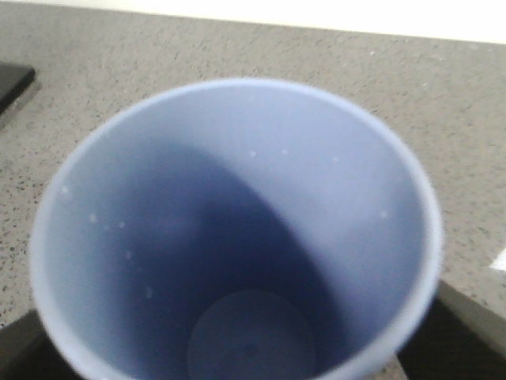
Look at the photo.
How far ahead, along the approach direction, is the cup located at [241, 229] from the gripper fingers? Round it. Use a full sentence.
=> The fingertips would draw even with the cup located at [241, 229] after a forward move of 2 cm.
